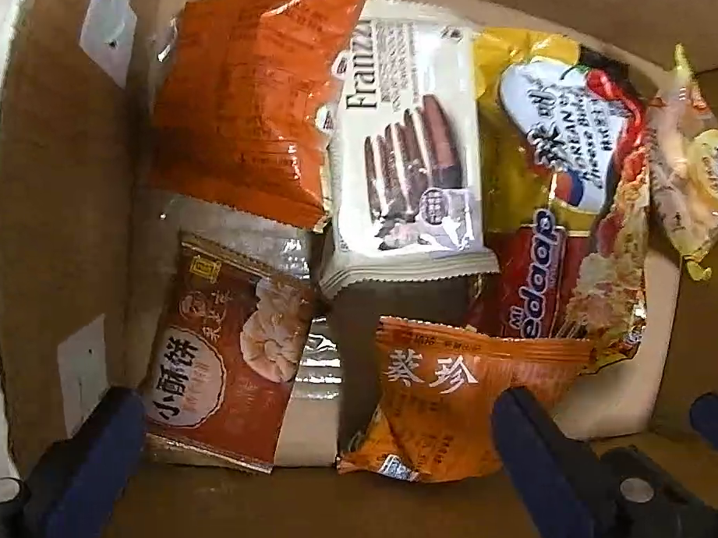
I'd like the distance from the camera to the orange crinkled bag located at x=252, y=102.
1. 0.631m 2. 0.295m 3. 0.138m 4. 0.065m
3
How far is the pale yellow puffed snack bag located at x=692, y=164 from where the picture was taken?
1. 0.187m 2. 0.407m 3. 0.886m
1
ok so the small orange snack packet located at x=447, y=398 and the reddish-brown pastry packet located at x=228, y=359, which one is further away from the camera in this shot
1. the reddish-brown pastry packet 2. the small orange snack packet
1
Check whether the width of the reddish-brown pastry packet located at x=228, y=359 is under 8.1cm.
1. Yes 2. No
1
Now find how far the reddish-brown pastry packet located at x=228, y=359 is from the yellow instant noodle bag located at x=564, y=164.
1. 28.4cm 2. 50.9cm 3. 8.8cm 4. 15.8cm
4
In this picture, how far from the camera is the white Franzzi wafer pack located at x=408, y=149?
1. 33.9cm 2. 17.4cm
2
